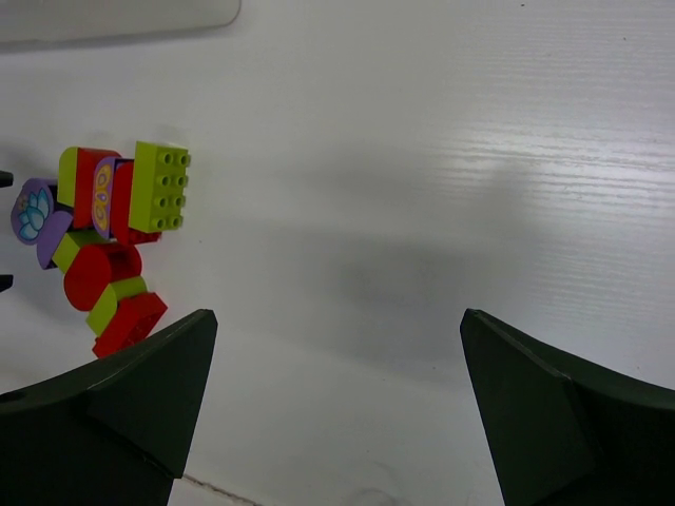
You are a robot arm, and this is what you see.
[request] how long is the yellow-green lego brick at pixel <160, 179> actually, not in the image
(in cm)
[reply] About 6.3 cm.
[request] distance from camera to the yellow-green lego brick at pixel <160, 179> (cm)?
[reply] About 29.4 cm.
